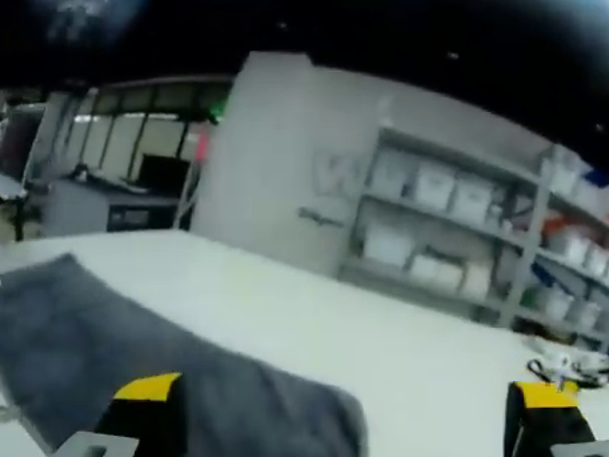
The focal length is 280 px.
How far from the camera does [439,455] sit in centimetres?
24.2

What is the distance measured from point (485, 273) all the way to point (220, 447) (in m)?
2.54

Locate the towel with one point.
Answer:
(252, 423)

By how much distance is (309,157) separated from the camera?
2829 millimetres

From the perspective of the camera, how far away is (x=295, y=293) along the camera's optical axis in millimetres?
804

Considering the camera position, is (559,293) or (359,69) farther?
(359,69)

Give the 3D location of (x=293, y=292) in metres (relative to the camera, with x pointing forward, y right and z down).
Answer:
(0.823, -0.033, 0.188)

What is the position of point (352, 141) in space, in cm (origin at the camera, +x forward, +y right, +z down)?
(273.8, 46.5, -88.1)

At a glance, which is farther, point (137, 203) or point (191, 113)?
point (191, 113)

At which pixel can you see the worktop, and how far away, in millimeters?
(428, 376), 460 millimeters

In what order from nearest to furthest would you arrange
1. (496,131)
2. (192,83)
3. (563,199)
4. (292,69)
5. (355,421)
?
(355,421), (563,199), (496,131), (292,69), (192,83)

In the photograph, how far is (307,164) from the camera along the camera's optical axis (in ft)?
9.31

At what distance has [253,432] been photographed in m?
0.25

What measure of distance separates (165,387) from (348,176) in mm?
2778

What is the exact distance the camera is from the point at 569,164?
1673 millimetres

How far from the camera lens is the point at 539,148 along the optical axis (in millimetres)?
2262

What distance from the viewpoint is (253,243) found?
9.682ft

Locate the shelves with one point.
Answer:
(495, 243)

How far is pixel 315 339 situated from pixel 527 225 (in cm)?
283.9

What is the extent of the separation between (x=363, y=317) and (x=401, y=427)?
439 mm
